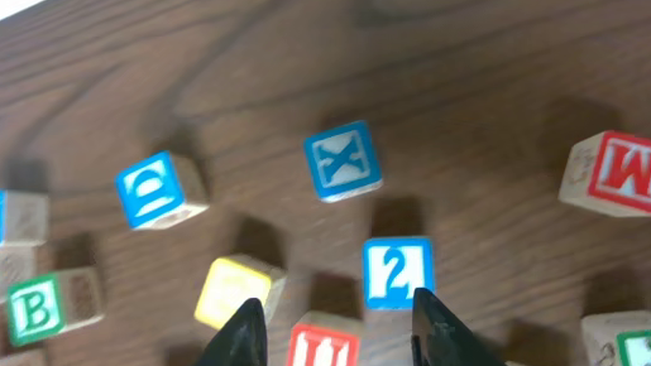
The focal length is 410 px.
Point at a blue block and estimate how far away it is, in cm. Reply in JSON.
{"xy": [397, 258], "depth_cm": 18.1}
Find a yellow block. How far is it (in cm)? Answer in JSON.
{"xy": [237, 283], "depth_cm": 19.2}
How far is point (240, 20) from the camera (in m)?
0.243
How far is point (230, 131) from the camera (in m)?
0.235
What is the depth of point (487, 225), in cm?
20.8
